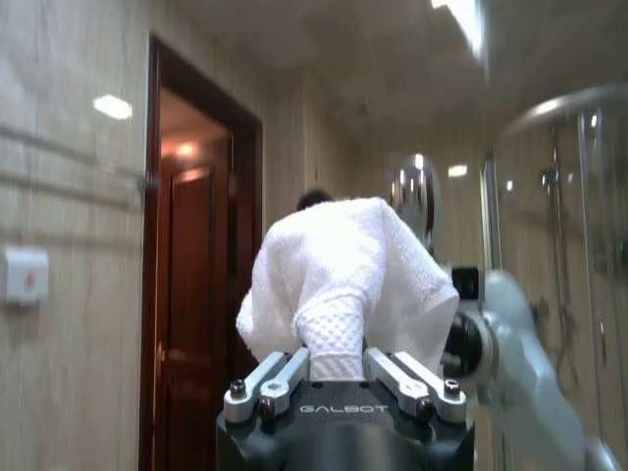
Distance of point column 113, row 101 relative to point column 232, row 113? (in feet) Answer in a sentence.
The direct distance between point column 232, row 113 and point column 113, row 101 works out to 2 ft.
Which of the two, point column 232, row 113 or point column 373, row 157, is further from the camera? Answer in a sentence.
Between point column 232, row 113 and point column 373, row 157, the greater distance from the camera belongs to point column 373, row 157.
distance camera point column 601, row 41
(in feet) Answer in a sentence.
In this image, the depth of point column 601, row 41 is roughly 6 ft.
